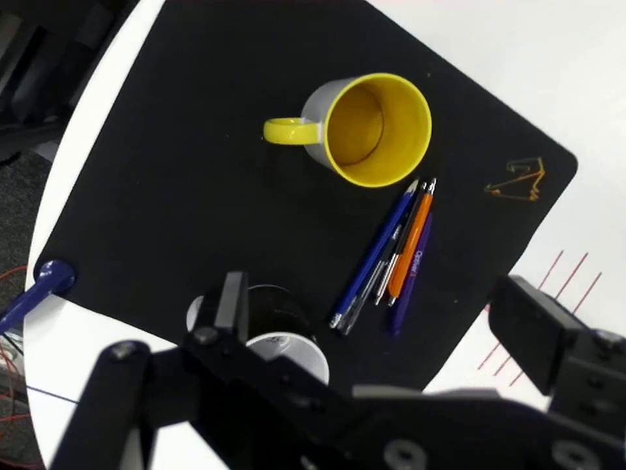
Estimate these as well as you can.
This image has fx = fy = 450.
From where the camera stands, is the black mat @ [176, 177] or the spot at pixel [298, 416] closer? The spot at pixel [298, 416].
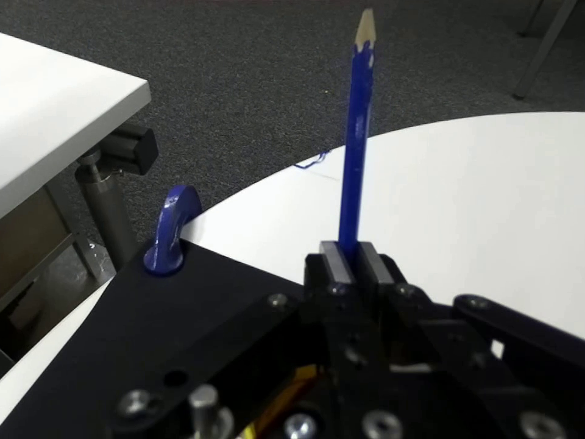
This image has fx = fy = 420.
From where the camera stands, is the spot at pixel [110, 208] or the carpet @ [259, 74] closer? The spot at pixel [110, 208].
